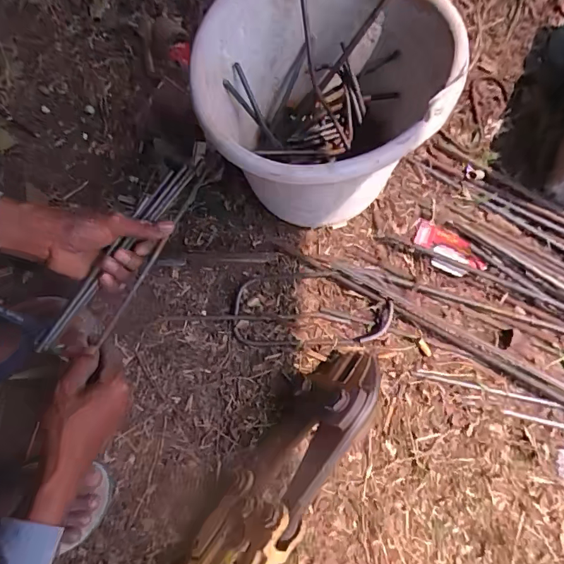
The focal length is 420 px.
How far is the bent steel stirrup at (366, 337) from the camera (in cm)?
54.0
